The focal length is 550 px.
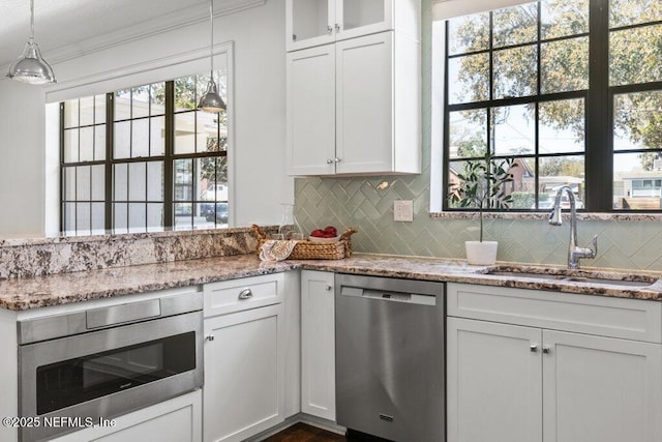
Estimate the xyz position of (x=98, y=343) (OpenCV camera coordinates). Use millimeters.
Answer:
(-812, 427, 1910)

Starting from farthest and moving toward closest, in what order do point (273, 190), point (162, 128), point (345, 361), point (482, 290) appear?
1. point (162, 128)
2. point (273, 190)
3. point (345, 361)
4. point (482, 290)

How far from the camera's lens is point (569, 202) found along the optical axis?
2668 mm

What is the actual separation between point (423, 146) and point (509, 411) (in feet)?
4.91

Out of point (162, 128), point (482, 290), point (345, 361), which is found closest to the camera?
point (482, 290)

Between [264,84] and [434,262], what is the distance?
177 cm

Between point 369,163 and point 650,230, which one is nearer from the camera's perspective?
point 650,230

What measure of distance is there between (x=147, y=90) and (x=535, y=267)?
3883 millimetres

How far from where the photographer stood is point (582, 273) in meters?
2.48

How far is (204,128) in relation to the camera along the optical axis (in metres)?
4.61

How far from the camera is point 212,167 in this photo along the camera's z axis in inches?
178

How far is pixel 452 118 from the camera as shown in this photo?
3.15 metres

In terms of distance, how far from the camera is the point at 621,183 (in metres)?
2.62

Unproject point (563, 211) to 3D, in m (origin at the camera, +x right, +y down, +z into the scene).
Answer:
(1.15, -0.05, 2.71)

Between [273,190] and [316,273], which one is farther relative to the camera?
[273,190]

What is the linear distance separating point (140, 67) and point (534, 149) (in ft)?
11.3

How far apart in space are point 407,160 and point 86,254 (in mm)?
1666

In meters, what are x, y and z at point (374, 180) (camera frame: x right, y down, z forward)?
(0.26, -0.24, 3.28)

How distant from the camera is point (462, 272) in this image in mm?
2441

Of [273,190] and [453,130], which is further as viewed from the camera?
[273,190]

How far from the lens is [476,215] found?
9.59ft

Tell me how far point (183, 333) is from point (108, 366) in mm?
343

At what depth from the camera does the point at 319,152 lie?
312cm
